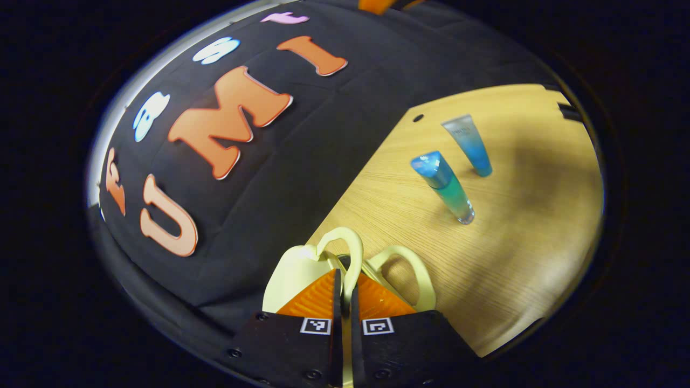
Does the teal-blue tube at (444, 186) or the surface at (399, 180) sit farther from the camera?
A: the teal-blue tube at (444, 186)
B: the surface at (399, 180)

B: the surface at (399, 180)

Which of the two, the surface at (471, 102) or the surface at (259, 272), is further from the camera?
A: the surface at (259, 272)
B: the surface at (471, 102)

A: the surface at (259, 272)

distance camera the surface at (242, 250)
A: 0.312 m
B: 1.107 m
C: 0.587 m

C: 0.587 m

